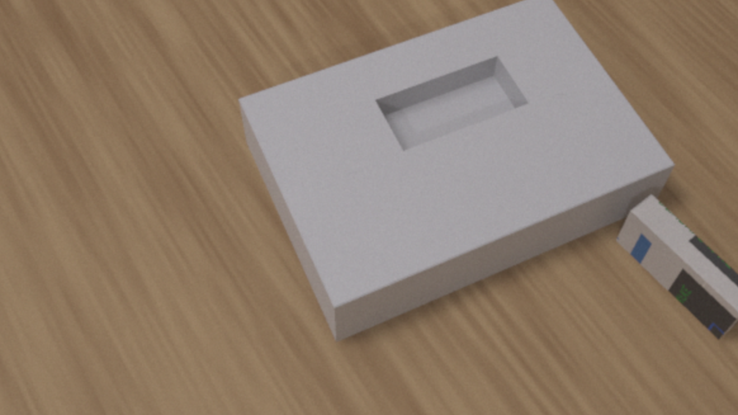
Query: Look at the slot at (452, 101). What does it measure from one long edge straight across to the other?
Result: 2.6 cm
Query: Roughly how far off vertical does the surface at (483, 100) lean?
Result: 90°
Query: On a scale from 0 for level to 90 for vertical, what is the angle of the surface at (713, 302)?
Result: 90°
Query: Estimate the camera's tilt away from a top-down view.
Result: 29°
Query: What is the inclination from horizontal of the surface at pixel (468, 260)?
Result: 90°
